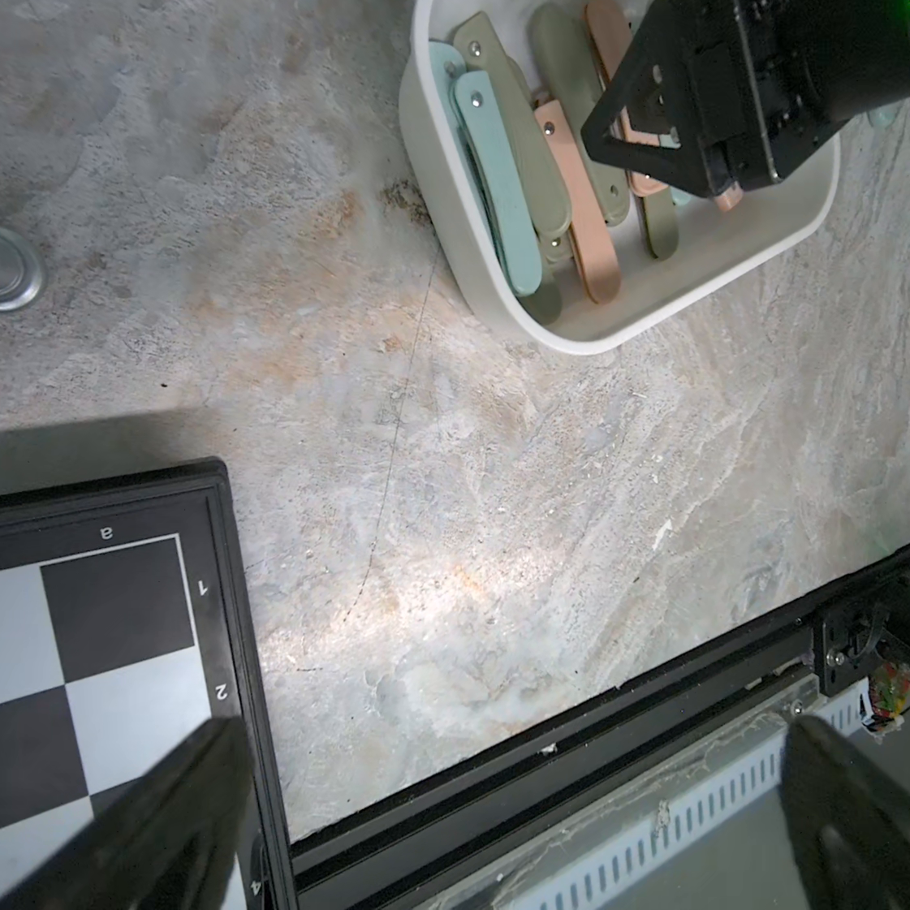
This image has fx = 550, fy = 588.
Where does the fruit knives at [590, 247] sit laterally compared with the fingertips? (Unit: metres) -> right: 0.044 metres
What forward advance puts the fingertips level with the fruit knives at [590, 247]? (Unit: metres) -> 0.242 metres
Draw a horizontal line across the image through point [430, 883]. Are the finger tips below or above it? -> above
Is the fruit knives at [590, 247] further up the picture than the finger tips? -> yes
